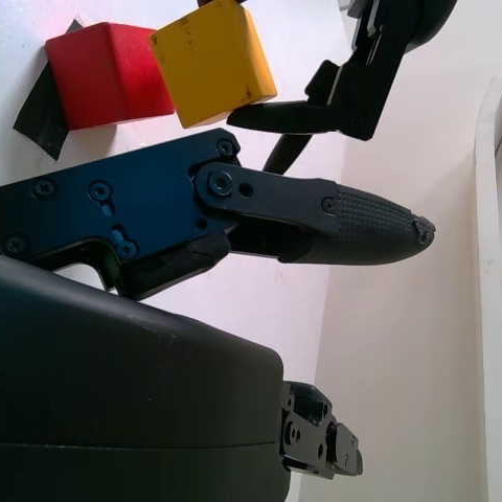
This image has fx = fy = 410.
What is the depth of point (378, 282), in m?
0.57
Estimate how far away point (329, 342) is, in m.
0.57
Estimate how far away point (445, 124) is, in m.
0.63
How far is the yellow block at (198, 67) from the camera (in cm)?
19.7
